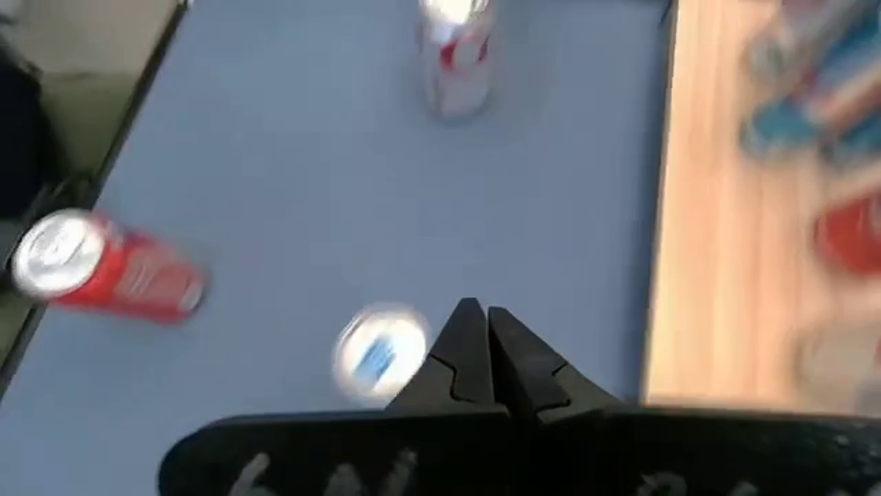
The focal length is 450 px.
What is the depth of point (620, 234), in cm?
40.7
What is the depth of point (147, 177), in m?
0.435
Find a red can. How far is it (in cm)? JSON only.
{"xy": [90, 263], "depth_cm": 28.5}
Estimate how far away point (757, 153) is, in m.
0.374
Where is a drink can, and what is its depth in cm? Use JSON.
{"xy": [445, 47], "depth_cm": 35.2}
